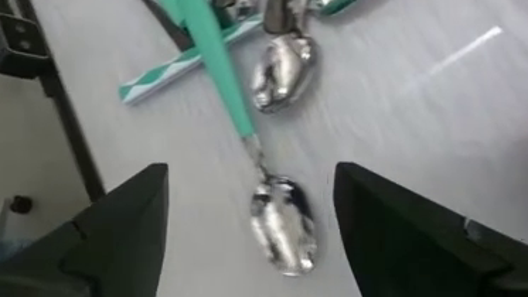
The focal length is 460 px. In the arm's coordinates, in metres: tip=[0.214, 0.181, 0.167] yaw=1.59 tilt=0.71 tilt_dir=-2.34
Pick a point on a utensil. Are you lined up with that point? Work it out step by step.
Utensil: pixel (280, 211)
Spot straight below the gripper: (384, 165)
Gap right in the image ≈ -0.056 m
Gap up in the image ≈ -0.027 m
Image right, in the arm's axes = (cos(yaw), sin(yaw)) = (cos(1.59), sin(1.59)) = (-0.019, 1.000)
Image up, in the arm's axes = (-sin(yaw), cos(yaw)) = (-1.000, -0.019)
Move = gap right × image right + gap up × image up = -0.056 × (-0.019, 1.000) + (-0.027) × (-1.000, -0.019) = (0.028, -0.055) m
Goal = tip + move = (0.214, 0.181) + (0.028, -0.055) = (0.242, 0.126) m
Length of the move = √(0.028² + (-0.055)²) = 0.062 m
Lined up (within 0.02 m)? 0.062 ≥ 0.02, so no
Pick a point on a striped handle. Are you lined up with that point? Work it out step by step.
Striped handle: pixel (164, 72)
Spot straight below the gripper: (384, 165)
Gap right in the image ≈ -0.140 m
Gap up in the image ≈ 0.064 m
Image right, in the arm's axes = (cos(yaw), sin(yaw)) = (cos(1.59), sin(1.59)) = (-0.019, 1.000)
Image up, in the arm's axes = (-sin(yaw), cos(yaw)) = (-1.000, -0.019)
Move = gap right × image right + gap up × image up = -0.140 × (-0.019, 1.000) + 0.064 × (-1.000, -0.019) = (-0.061, -0.141) m
Goal = tip + move = (0.214, 0.181) + (-0.061, -0.141) = (0.153, 0.040) m
Length of the move = √((-0.061)² + (-0.141)²) = 0.154 m
Lined up (within 0.02 m)? 0.154 ≥ 0.02, so no
